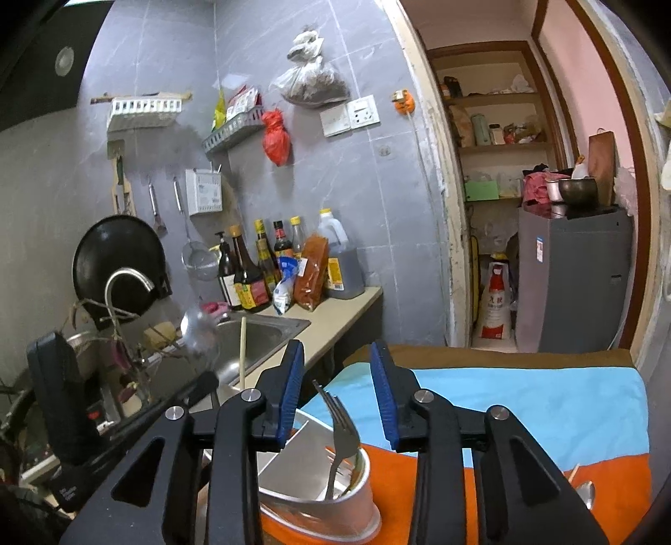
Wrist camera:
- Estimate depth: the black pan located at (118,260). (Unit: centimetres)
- 51.7 cm.
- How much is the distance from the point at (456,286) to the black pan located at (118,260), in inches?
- 36.9 in.
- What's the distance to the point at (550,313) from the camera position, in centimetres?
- 78.3 cm.
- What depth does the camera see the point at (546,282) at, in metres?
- 0.779 m.
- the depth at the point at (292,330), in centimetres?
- 59.6 cm.
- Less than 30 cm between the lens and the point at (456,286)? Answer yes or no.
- No.
